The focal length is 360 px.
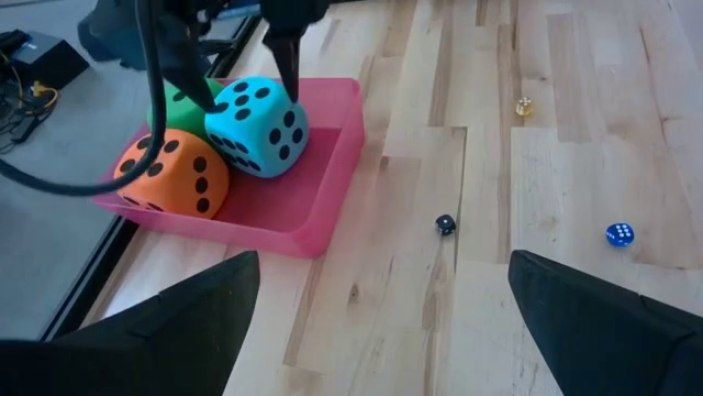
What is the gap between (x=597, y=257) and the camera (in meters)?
0.282

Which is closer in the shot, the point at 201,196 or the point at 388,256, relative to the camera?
the point at 388,256

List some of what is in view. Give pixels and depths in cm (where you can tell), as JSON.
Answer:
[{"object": "green die", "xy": [180, 105]}, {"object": "orange die", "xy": [170, 175], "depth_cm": 33.1}, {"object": "teal die", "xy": [258, 125], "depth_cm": 34.9}]

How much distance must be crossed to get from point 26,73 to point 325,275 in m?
3.361

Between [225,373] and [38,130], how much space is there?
3169 mm

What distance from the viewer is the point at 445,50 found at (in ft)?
1.521

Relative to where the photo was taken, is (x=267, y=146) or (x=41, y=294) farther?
(x=41, y=294)

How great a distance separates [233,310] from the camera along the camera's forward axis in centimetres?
8.8

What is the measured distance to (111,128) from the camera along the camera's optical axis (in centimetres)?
221.3

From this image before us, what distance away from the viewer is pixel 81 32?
24.8 cm

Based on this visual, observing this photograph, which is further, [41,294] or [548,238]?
[41,294]

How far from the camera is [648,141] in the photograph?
327mm

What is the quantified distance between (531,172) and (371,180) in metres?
0.155

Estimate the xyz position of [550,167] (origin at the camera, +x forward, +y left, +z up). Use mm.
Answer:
(335, -186, 32)

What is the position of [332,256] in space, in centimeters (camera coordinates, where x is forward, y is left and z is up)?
(33.8, 2.1, -5.2)

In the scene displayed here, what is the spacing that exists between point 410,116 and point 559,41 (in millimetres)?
206

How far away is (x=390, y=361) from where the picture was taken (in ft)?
0.906

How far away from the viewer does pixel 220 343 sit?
0.082 meters
